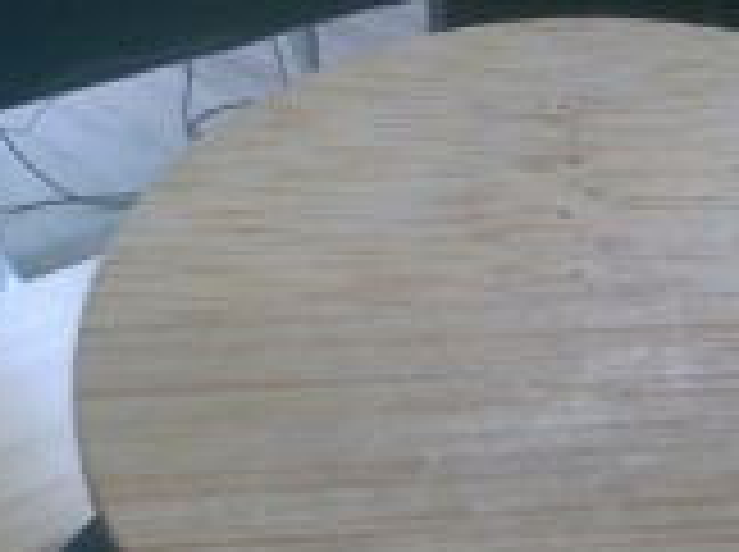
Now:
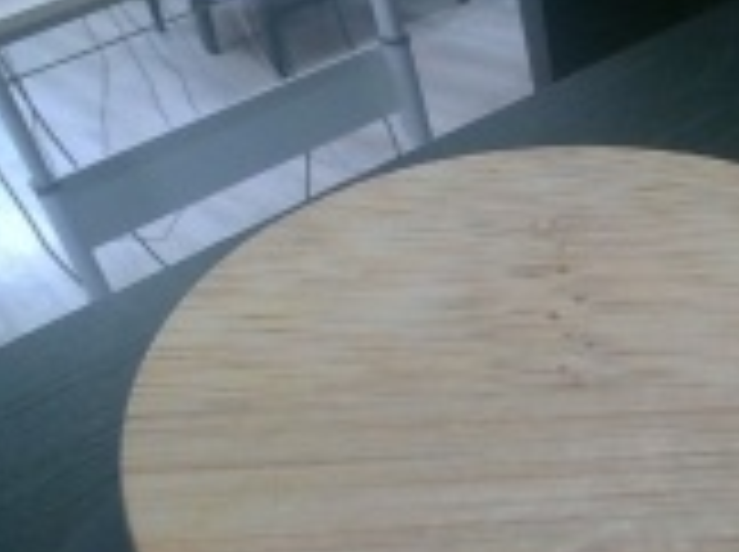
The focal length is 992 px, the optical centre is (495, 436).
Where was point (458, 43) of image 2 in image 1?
out of view
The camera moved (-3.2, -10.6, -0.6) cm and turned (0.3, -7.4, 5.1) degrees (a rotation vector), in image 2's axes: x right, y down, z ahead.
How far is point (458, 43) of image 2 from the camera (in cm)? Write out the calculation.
Same point in image 1: out of view, so can't triangulate
Estimated depth ≈ 325.6 cm
